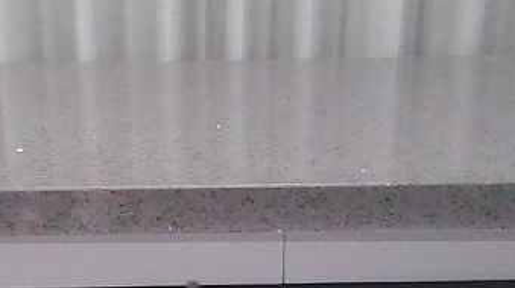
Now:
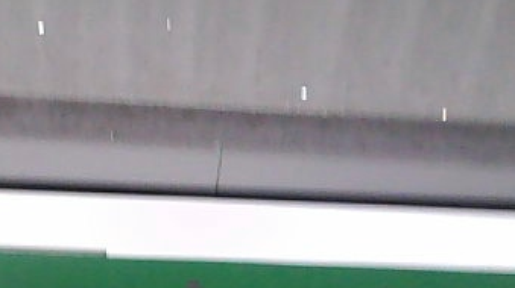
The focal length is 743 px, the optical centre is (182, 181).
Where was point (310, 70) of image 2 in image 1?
[366, 153]
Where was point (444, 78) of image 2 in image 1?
[507, 150]
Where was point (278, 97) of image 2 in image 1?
[337, 176]
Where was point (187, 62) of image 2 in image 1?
[240, 155]
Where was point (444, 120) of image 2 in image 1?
[514, 182]
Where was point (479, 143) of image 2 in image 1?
out of view
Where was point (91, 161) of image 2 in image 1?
[151, 257]
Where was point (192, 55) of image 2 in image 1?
[244, 149]
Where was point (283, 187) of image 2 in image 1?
[352, 272]
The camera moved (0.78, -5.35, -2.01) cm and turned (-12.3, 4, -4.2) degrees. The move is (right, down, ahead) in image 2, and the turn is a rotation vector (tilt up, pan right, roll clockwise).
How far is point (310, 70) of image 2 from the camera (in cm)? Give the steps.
Same point in image 1: (366, 153)
Lens distortion: small
Corrected for the turn = (366, 153) rotated by (12.3, -4, 4.2) degrees = (324, 3)
Shift in y = 3 − 70 = -67 px
Pixels from centre = 3 − 181 = -178 px
Depth = (focal length × move down − pixels from centre × move ahead) ÷ shift = (743 × (-5.35) − (-178) × (-2.01)) ÷ (-67) = (-3975.05 − 357.78) ÷ (-67) = -4332.83 ÷ (-67) = 64.7 cm
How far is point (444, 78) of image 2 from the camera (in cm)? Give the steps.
Same point in image 1: (507, 150)
Lens distortion: small
Corrected for the turn = (507, 150) rotated by (12.3, -4, 4.2) degrees = (462, 12)
Shift in y = 12 − 78 = -66 px
Pixels from centre = 12 − 181 = -169 px
Depth = (focal length × move down − pixels from centre × move ahead) ÷ shift = (743 × (-5.35) − (-169) × (-2.01)) ÷ (-66) = (-3975.05 − 339.69) ÷ (-66) = -4314.74 ÷ (-66) = 65.4 cm
